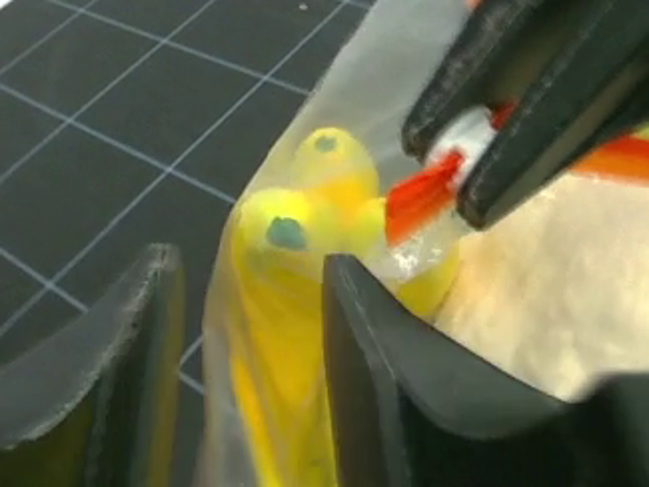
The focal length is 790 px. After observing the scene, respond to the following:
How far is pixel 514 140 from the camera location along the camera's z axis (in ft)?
0.41

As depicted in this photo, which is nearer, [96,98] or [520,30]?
[520,30]

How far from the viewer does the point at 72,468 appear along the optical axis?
0.07 meters

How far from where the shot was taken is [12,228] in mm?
503

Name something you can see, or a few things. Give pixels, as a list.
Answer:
- yellow banana [276, 352]

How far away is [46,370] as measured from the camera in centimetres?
8.8

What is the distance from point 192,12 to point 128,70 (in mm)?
81

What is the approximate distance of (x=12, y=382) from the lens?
0.09 m

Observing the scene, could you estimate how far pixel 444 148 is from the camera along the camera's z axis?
5.38 inches

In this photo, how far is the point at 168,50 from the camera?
1.973ft

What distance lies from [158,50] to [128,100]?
5.9 cm

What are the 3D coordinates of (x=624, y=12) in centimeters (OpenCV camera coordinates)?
(4.2, -3.3, 11.2)

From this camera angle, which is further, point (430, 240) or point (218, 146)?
point (218, 146)

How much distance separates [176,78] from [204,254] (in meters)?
0.18

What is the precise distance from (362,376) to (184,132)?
45.4 cm

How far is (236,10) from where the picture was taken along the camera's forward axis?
62.4cm

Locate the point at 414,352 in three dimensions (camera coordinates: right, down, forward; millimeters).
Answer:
(11, 13, 97)

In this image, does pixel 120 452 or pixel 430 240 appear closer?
pixel 120 452
